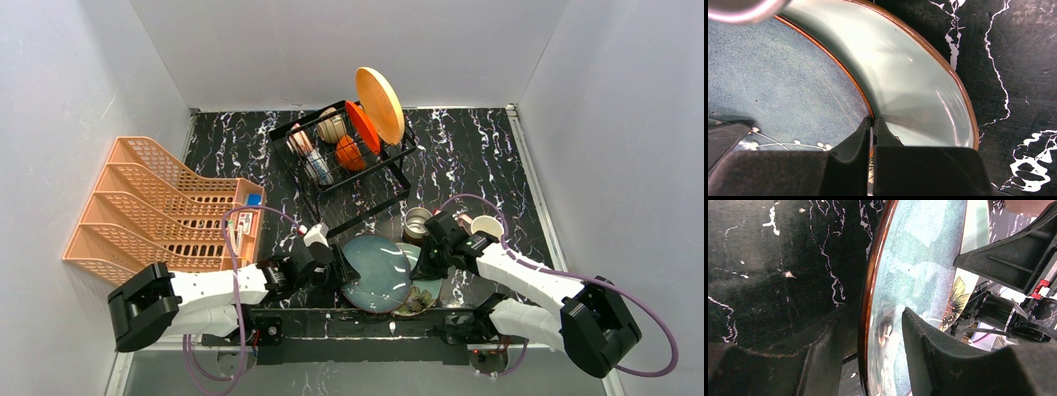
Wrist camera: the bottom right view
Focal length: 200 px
### State the lateral offset of the top plate seen at (916, 257) with respect to the gripper tips. A rough figure will do. Reply in plain English.
4 centimeters to the right to line up with the top plate seen at (916, 257).

### What distance along the pointing axis separates the jaws from the top plate seen at (916, 257)? A rough figure will do. Answer in a sentence.
That'd be 5 centimeters.

